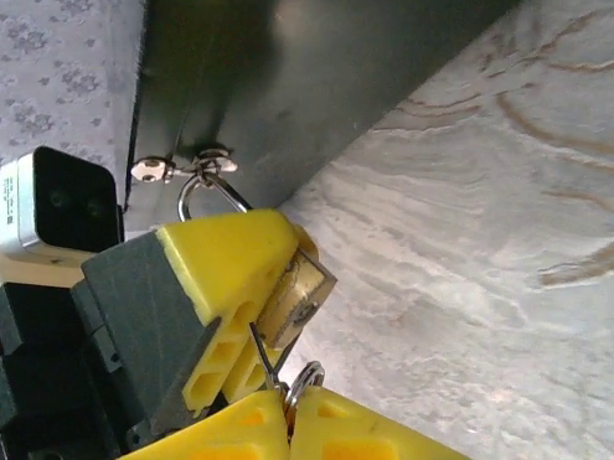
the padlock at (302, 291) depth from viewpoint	15.0cm
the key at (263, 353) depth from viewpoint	15.3cm
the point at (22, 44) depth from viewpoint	65.0cm
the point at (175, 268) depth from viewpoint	13.8cm
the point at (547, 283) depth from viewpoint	12.4cm
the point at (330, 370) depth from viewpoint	23.9cm
